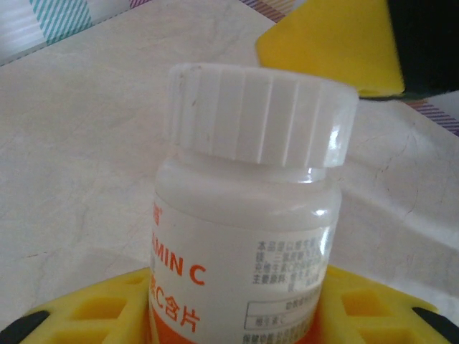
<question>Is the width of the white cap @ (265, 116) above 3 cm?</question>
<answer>no</answer>
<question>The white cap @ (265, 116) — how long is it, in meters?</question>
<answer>approx. 0.038 m</answer>
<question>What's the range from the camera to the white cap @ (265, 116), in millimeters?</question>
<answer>approx. 48 mm</answer>
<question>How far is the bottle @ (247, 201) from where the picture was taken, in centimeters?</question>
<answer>approx. 5.4 cm</answer>
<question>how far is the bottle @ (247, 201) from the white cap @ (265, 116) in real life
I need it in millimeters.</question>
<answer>approx. 16 mm</answer>
